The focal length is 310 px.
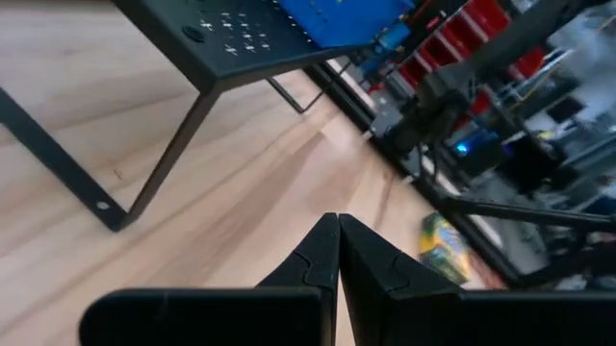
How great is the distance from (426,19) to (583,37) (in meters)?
1.704

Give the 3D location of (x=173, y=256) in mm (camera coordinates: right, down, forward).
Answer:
(-93, 55, 211)

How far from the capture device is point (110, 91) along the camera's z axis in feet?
0.838

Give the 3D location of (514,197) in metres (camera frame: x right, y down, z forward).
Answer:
(2.427, 0.259, 3.678)

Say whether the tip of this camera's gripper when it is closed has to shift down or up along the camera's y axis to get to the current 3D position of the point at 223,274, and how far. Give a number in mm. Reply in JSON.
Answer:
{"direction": "down", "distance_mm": 53}

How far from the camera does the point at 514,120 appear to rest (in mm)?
3494

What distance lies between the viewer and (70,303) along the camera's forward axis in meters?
0.161

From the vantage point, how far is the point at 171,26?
12.1cm

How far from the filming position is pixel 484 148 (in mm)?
3524

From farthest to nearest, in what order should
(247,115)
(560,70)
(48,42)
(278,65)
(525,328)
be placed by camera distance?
(560,70) > (247,115) > (48,42) > (278,65) > (525,328)

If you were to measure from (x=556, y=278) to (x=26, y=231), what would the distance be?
70.9 cm

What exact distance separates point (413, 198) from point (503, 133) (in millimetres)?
3719

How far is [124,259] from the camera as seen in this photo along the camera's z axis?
0.190 metres

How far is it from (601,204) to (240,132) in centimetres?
456.4

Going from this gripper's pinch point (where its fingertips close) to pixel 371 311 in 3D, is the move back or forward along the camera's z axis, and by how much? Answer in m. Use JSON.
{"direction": "back", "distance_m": 0.041}

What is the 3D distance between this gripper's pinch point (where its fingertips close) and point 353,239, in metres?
0.027

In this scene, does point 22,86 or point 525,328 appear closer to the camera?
point 525,328

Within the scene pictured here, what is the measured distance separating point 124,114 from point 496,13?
3956 mm

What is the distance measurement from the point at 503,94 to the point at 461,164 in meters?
0.962

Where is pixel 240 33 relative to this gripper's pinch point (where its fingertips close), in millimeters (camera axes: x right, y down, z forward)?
(-45, -91, 46)

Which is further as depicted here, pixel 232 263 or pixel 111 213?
pixel 232 263

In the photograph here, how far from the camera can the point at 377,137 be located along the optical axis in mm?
542

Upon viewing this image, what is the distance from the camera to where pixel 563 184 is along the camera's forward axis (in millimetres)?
3595

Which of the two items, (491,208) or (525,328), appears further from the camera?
(491,208)

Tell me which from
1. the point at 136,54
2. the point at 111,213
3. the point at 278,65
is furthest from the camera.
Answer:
the point at 136,54

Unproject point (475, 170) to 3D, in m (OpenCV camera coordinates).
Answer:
(1.914, -0.060, 3.587)

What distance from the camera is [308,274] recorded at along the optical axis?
0.064 meters
